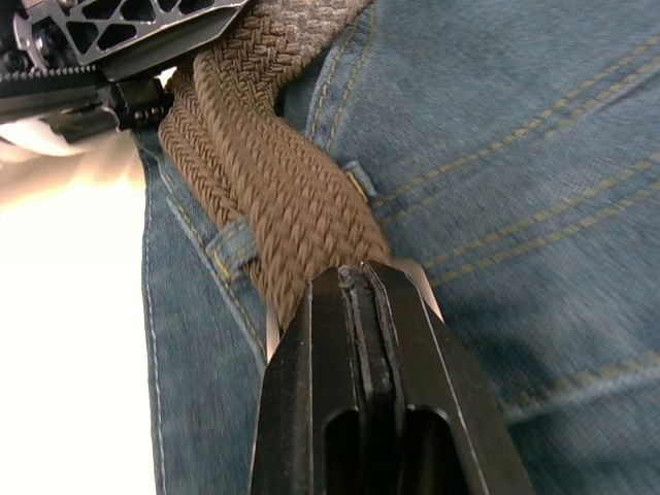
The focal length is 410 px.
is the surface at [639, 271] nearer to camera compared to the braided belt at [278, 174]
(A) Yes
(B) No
A
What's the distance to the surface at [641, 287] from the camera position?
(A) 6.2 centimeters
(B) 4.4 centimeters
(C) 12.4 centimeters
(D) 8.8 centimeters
D
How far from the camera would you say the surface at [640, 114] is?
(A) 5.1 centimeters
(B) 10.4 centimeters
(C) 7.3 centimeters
B
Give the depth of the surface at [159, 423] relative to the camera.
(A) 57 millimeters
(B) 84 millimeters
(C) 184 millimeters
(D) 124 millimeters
D
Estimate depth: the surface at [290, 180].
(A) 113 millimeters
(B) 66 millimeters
A
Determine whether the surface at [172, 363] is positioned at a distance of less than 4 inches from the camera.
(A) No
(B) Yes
A
